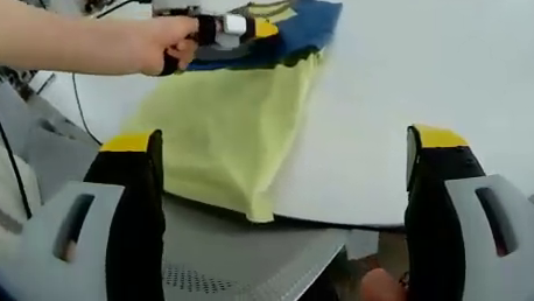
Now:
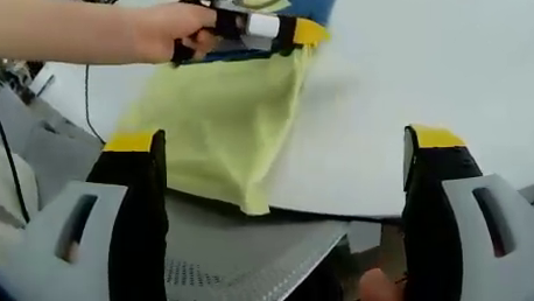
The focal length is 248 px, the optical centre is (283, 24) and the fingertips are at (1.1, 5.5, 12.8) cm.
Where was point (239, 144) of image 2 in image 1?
[243, 151]
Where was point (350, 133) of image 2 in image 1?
[353, 143]
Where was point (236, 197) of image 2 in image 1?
[241, 205]
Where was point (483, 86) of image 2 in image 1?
[483, 97]
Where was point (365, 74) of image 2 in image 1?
[369, 82]
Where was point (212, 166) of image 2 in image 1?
[216, 173]
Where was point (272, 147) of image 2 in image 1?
[276, 156]
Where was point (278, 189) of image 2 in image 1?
[282, 197]
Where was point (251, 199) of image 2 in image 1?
[256, 207]
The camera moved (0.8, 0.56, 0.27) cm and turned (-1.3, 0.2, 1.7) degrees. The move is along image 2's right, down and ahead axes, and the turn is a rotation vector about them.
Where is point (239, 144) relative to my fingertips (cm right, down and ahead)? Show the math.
In image 1: (243, 151)
Lens distortion: too large to triangulate
Depth ≈ 25.1 cm
Right of the camera ≈ -4.9 cm
Down from the camera ≈ 13.4 cm
From the fingertips = (right, down, depth) - fingertips = (-4.9, 13.4, 25.1) - (1.1, 5.5, 12.8) = (-6.0, 7.9, 12.3) cm
Between the fingers? no
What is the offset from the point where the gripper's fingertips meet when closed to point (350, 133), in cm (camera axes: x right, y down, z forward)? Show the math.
In image 1: (353, 143)
Lens distortion: too large to triangulate
Depth ≈ 23.1 cm
Right of the camera ≈ 6.9 cm
Down from the camera ≈ 11.3 cm
From the fingertips = (right, down, depth) - fingertips = (6.9, 11.3, 23.1) - (1.1, 5.5, 12.8) = (5.8, 5.8, 10.3) cm
Between the fingers? no
